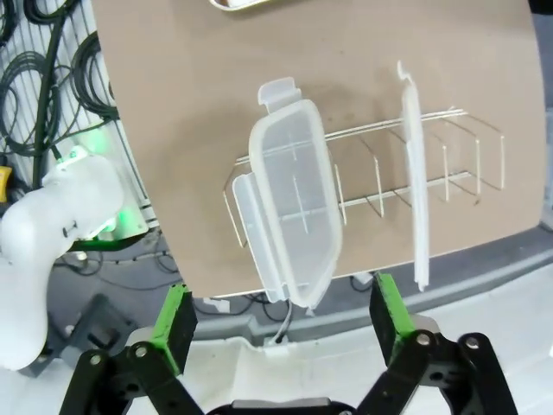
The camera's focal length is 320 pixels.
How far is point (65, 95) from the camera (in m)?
0.491
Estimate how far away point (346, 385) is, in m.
1.287
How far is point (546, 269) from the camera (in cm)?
137.1
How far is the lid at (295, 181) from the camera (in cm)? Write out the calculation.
Actual span ~ 20.4 cm
Opposite edges: (295, 87), (295, 303)
Span in the image = 303 - 87 = 216 px
Distance = focal length * actual span / span in the image = 320 * 20.4 / 216 = 30.2 cm
